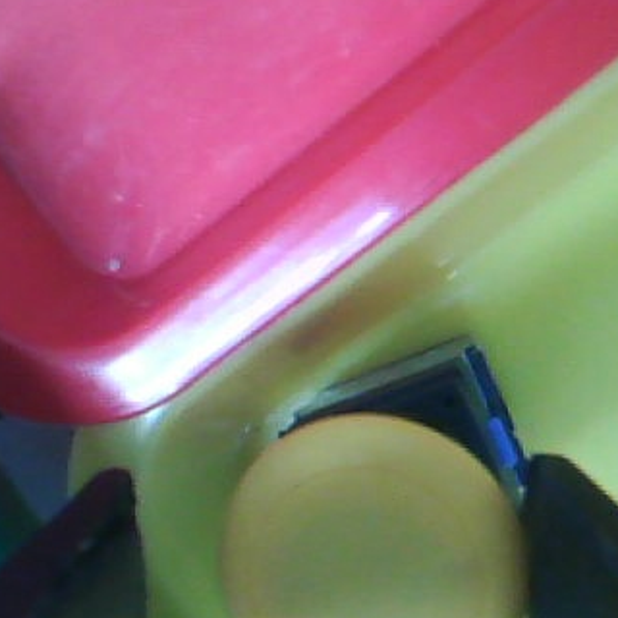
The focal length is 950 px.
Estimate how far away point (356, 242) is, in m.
0.159
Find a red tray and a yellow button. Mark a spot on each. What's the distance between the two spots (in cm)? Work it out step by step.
Red tray: at (101, 91), depth ≈ 19.5 cm
Yellow button: at (375, 580), depth ≈ 11.4 cm
Gap in the image plane ≈ 9.0 cm
Depth gap = 19.5 − 11.4 = 8.1 cm
Total distance = √(gap in the image plane² + depth gap²) = √(9.0² + 8.1²) = 12.1 cm
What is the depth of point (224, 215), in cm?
19.2
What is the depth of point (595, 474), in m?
0.185
